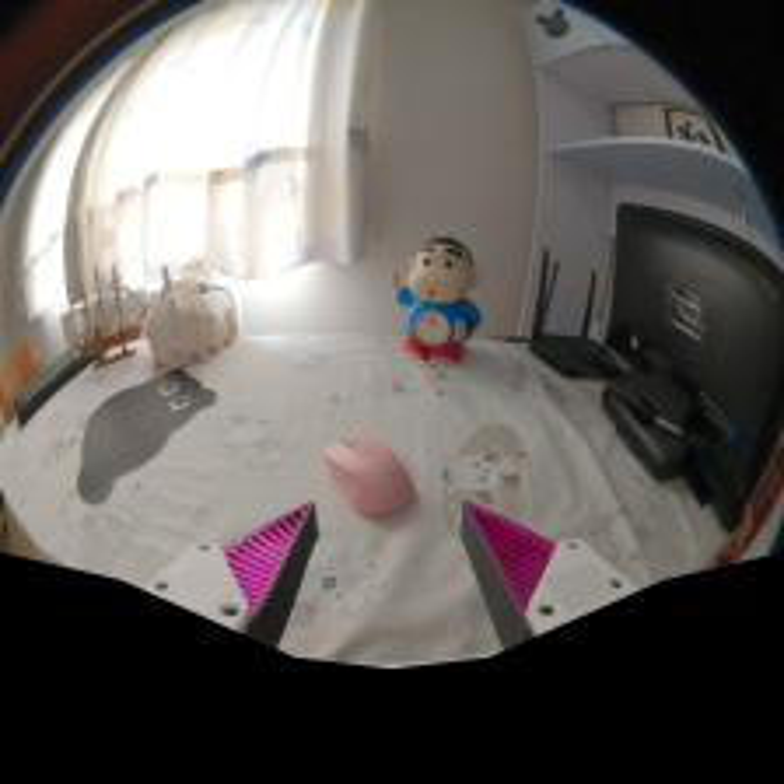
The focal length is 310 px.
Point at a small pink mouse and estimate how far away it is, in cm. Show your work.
Position in the image: (369, 470)
Edge pixels: (345, 488), (393, 459)
Span in the image = √((393 - 345)² + (488 - 459)²) = 56 px
True span ≈ 5.4 cm
Depth = focal length × true span / span in the image = 310 × 5.4 / 56 = 29.9 cm
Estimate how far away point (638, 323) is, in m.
0.414
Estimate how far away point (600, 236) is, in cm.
69.0
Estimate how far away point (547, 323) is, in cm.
84.3
